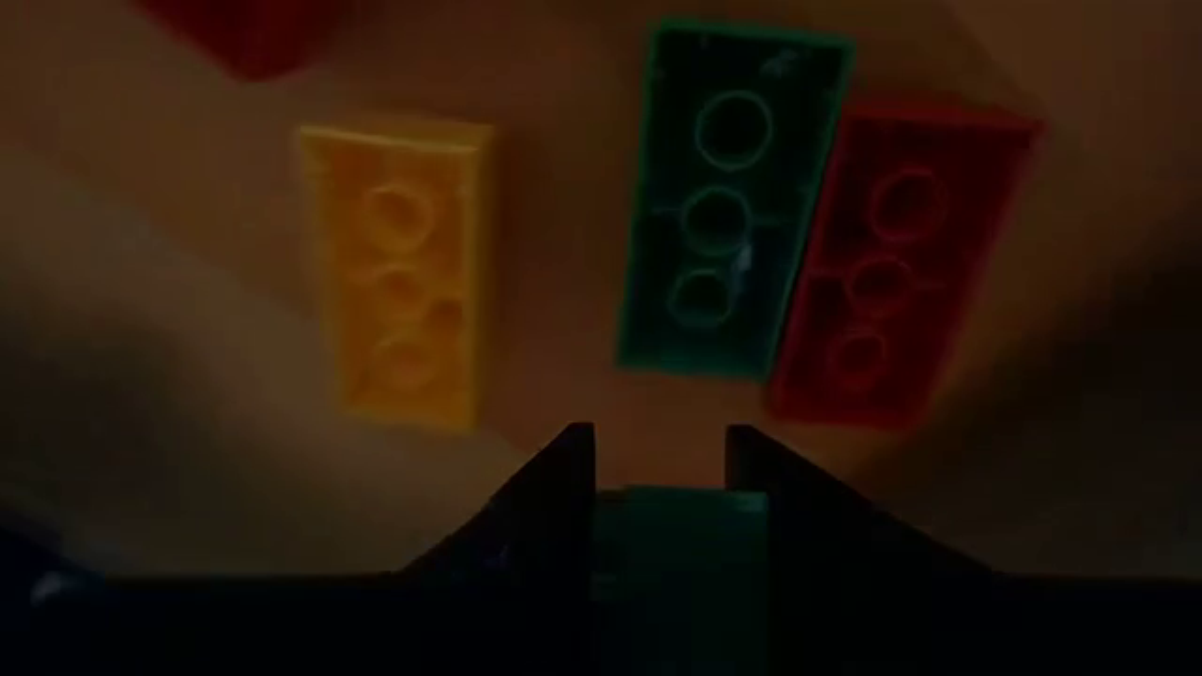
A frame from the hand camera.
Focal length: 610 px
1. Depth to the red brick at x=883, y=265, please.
It's 11.4 centimeters away.
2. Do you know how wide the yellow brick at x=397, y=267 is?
My estimate is 3.3 centimeters.
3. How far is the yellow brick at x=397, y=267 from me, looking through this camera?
The depth is 12.1 centimeters.
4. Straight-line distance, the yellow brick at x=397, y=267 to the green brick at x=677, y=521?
Estimated: 7.5 centimeters.
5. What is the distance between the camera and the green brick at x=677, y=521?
8.0 centimeters.
